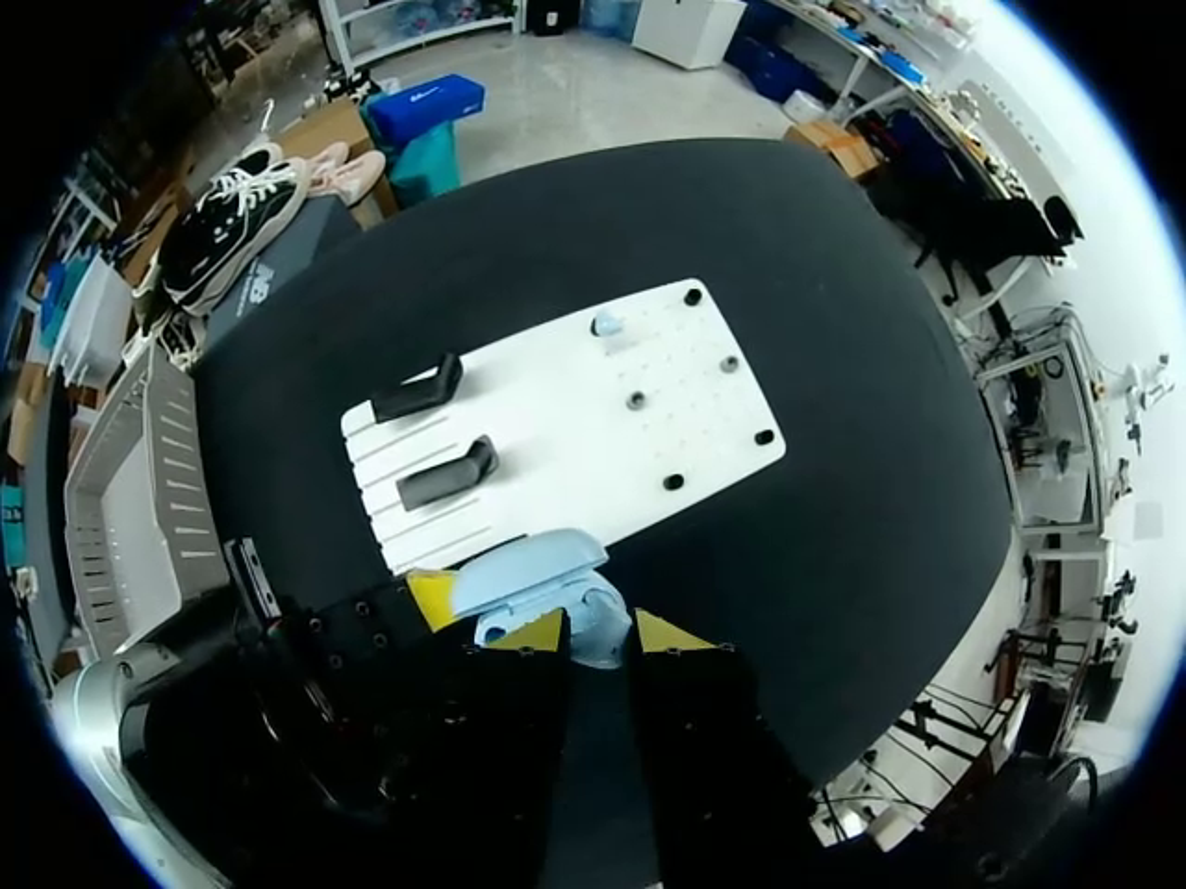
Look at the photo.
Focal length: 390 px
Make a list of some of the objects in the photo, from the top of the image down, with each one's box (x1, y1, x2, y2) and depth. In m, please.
1. pink shoe: [308, 150, 385, 207], 0.474 m
2. white plastic board: [341, 280, 786, 574], 0.262 m
3. black plastic handle: [372, 352, 463, 422], 0.230 m
4. black plastic handle: [397, 437, 498, 511], 0.216 m

